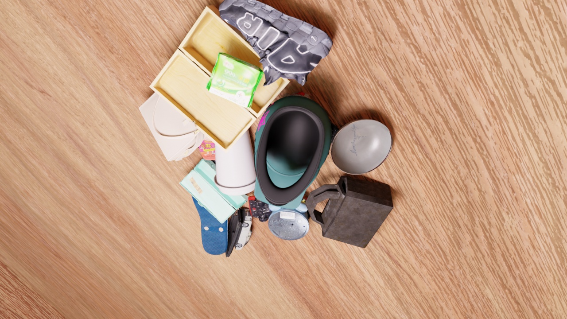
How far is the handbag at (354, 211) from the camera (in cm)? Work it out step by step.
Endpoints: (305, 203), (393, 204)
Real size ≈ 23.6 cm
Size in pixels = √((393 − 305)² + (204 − 203)²) = 88 px
Focal length ≈ 410 px
Distance = focal length × real size / size in pixels = 410 × 23.6 / 88 = 110.0 cm
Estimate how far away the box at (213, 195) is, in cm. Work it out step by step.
Endpoints: (191, 170), (234, 212)
Real size ≈ 18.4 cm
Size in pixels = √((234 − 191)² + (212 − 170)²) = 60 px
Distance = focal length × real size / size in pixels = 410 × 18.4 / 60 = 125.7 cm
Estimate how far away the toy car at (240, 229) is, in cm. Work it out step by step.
Endpoints: (248, 208), (226, 256)
Real size ≈ 17.3 cm
Size in pixels = √((248 − 226)² + (256 − 208)²) = 53 px
Distance = focal length × real size / size in pixels = 410 × 17.3 / 53 = 133.8 cm
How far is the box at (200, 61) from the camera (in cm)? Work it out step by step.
Endpoints: (180, 43), (262, 114)
Real size ≈ 25.7 cm
Size in pixels = √((262 − 180)² + (114 − 43)²) = 108 px
Distance = focal length × real size / size in pixels = 410 × 25.7 / 108 = 97.6 cm
